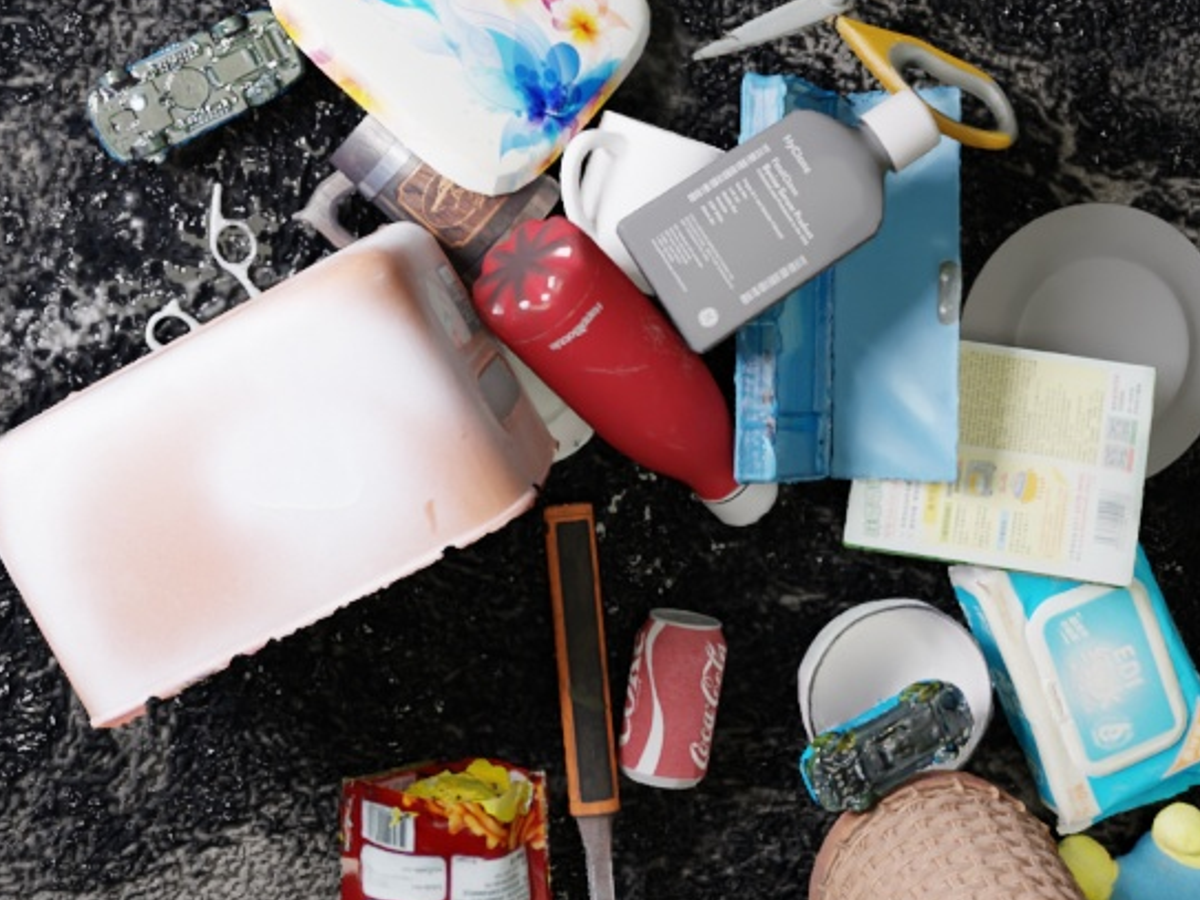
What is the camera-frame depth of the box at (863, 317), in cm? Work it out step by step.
Opposite edges: (855, 93), (842, 478)
True size across the view ≈ 21.7 cm
Size in pixels = √((855 − 842)² + (478 − 93)²) = 385 px
Focal length ≈ 2030 px
Depth = focal length × true size / size in pixels = 2030 × 21.7 / 385 = 114.4 cm
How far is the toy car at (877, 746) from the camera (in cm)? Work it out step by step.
Opposite edges: (805, 788), (972, 709)
True size across the view ≈ 10.6 cm
Size in pixels = √((972 − 805)² + (788 − 709)²) = 185 px
Depth = focal length × true size / size in pixels = 2030 × 10.6 / 185 = 116.3 cm
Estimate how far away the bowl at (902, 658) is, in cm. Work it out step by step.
Opposite edges: (796, 678), (990, 678)
True size across the view ≈ 11.7 cm
Size in pixels = 990 − 796 = 194 px
Depth = focal length × true size / size in pixels = 2030 × 11.7 / 194 = 122.4 cm
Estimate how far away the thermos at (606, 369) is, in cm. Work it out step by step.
Opposite edges: (497, 241), (767, 511)
True size across the view ≈ 21.3 cm
Size in pixels = √((767 − 497)² + (511 − 241)²) = 382 px
Depth = focal length × true size / size in pixels = 2030 × 21.3 / 382 = 113.2 cm
